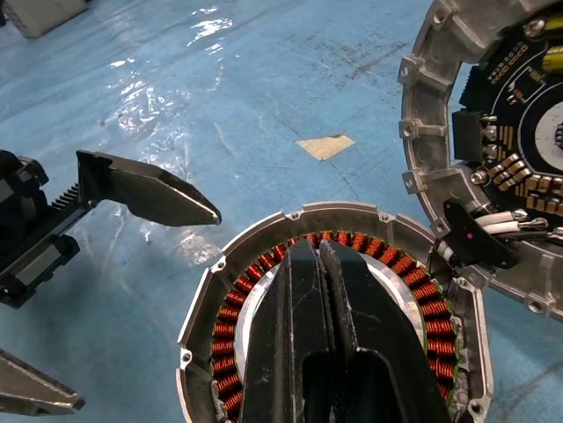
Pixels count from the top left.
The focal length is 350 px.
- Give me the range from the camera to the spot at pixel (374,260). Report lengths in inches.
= 4.8
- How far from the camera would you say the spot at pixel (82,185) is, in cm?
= 17.4
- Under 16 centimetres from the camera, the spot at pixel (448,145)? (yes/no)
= Yes
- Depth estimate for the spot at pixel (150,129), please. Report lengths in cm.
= 28.1
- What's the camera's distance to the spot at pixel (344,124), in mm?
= 216
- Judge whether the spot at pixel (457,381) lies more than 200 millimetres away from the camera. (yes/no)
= No
